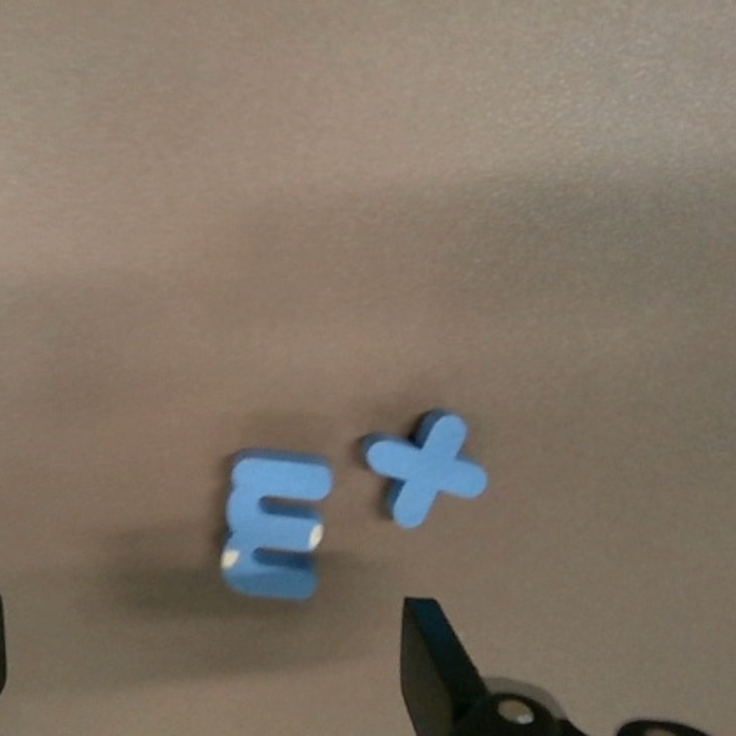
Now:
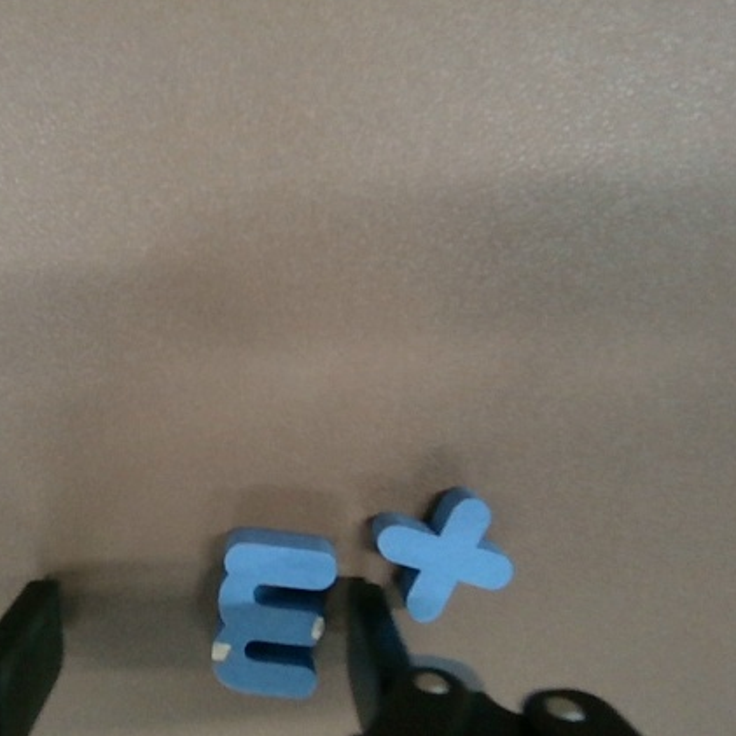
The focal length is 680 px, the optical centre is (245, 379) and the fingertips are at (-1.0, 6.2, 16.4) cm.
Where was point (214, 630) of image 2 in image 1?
[224, 539]
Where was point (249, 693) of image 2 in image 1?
[255, 595]
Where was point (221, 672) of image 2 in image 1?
[230, 576]
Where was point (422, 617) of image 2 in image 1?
[407, 524]
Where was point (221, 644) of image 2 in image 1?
[230, 551]
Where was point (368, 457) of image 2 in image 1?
[358, 382]
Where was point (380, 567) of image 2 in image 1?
[370, 479]
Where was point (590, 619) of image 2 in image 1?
[556, 525]
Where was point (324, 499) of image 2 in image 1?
[320, 421]
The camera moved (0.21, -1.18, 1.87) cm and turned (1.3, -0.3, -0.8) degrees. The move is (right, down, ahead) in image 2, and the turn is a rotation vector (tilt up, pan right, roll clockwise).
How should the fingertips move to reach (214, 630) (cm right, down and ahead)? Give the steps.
Match in image 1: (224, 539)
Lens distortion: small
With the camera's turn undone = (224, 539) rotated by (-1.3, 0.3, 0.8) degrees = (225, 555)
Parallax in y = 555 - 630 = -75 px
Pixels from centre = 555 - 379 = 176 px
Depth = (focal length * move down - pixels from centre * move ahead) / parallax = (680 * (-1.18) - 176 * 1.87) / (-75) = (-802.4 - 329.12) / (-75) = -1131.52 / (-75) = 15.1 cm
Right of the camera = (x - centre x) * depth / focal length = (214 - 245) * 15.1 / 680 = -0.7 cm
Down from the camera = (y - centre y) * depth / focal length = (630 - 379) * 15.1 / 680 = 5.6 cm
From the fingertips = (right, down, depth) - fingertips = (-0.7, 5.6, 15.1) - (-1.0, 6.2, 16.4) = (0.3, -0.6, -1.3) cm
Would closing now pinch that exact spot? yes
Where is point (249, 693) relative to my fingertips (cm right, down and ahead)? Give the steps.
Match in image 1: (255, 595)
Lens distortion: small
With the camera's turn undone = (255, 595) rotated by (-1.3, 0.3, 0.8) degrees = (256, 612)
Parallax in y = 612 - 693 = -81 px
Pixels from centre = 612 - 379 = 233 px
Depth = (focal length * move down - pixels from centre * move ahead) / parallax = (680 * (-1.18) - 233 * 1.87) / (-81) = (-802.4 - 435.71) / (-81) = -1238.11 / (-81) = 15.3 cm
Right of the camera = (x - centre x) * depth / focal length = (249 - 245) * 15.3 / 680 = 0.1 cm
Down from the camera = (y - centre y) * depth / focal length = (693 - 379) * 15.3 / 680 = 7.1 cm
From the fingertips = (right, down, depth) - fingertips = (0.1, 7.1, 15.3) - (-1.0, 6.2, 16.4) = (1.1, 0.9, -1.1) cm
Would closing now pinch that exact spot? yes
